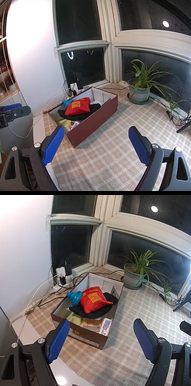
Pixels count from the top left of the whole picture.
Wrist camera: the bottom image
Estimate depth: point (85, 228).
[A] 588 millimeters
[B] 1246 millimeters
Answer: [A]
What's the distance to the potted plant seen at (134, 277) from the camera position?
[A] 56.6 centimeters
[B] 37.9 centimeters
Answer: [A]
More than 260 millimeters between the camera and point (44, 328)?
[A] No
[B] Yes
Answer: [B]
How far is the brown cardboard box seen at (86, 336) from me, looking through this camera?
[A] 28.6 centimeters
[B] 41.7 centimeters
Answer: [A]
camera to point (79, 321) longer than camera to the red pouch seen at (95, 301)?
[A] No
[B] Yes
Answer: [B]
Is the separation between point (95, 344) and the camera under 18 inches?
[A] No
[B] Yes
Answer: [B]
